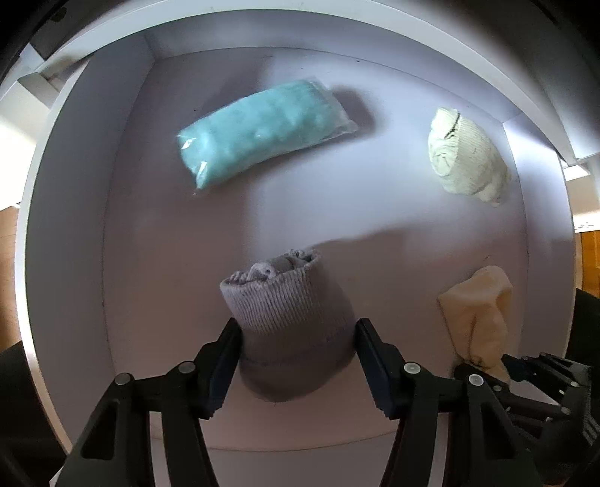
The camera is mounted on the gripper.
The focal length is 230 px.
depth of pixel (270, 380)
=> 8.9 cm
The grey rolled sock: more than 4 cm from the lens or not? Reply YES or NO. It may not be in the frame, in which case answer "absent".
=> YES
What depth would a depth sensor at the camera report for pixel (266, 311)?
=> 8.7 cm
